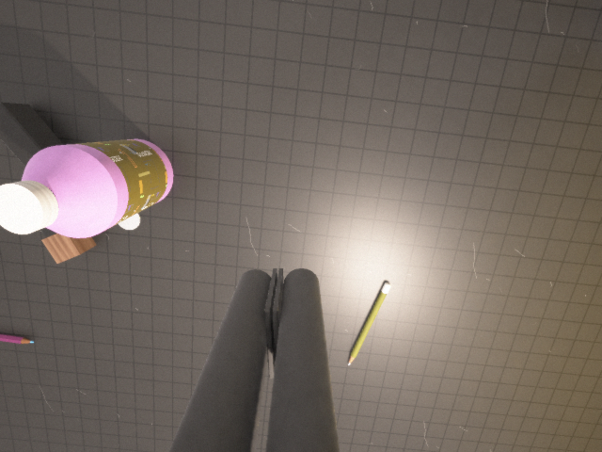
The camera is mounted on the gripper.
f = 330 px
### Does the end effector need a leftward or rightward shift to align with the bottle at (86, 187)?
Left.

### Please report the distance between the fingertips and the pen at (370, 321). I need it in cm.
Distance is 27.3 cm.

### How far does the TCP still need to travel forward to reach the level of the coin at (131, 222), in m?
The coin at (131, 222) is 0.220 m ahead.

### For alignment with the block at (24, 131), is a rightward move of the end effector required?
nope

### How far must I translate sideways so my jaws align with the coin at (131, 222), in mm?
About 170 mm left, I think.

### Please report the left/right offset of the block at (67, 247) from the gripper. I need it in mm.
For the block at (67, 247): 224 mm left.

